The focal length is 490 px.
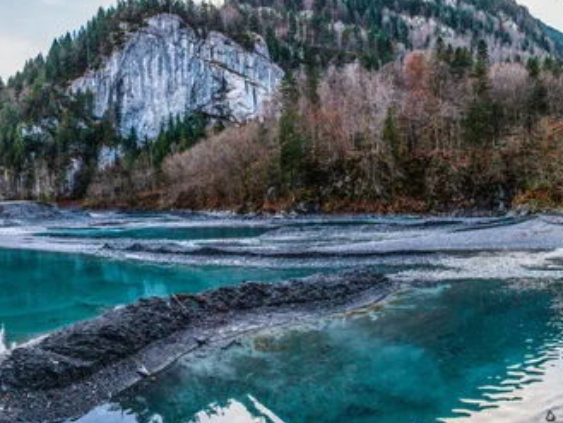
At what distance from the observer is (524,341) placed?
42.6 ft

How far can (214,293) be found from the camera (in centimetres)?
1751

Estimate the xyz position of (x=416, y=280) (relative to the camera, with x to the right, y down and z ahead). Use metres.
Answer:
(5.94, 2.97, 21.22)

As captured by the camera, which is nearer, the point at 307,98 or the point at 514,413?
the point at 514,413

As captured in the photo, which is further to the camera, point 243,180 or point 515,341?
point 243,180

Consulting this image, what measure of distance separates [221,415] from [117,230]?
4813 cm

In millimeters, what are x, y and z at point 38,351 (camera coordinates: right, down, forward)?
(-5891, 3389, 12093)

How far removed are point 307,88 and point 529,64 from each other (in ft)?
104

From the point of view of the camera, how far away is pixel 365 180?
194 feet

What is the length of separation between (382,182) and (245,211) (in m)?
19.6

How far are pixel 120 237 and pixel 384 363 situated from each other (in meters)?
39.3

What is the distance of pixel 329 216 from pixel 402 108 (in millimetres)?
20544

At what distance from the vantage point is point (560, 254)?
82.1 ft

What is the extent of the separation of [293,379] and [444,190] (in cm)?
4680

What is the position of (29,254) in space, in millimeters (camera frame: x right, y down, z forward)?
(-18950, 3170, 37306)

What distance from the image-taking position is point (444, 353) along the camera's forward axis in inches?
493

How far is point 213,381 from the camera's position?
11.5m

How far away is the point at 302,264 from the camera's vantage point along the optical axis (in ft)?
88.4

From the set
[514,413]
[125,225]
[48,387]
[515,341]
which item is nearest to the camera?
[514,413]

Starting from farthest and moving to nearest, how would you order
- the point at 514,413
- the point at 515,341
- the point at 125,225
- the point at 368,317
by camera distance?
the point at 125,225 > the point at 368,317 > the point at 515,341 > the point at 514,413

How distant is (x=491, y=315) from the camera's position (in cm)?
1562

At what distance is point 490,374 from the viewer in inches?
432

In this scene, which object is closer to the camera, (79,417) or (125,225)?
(79,417)
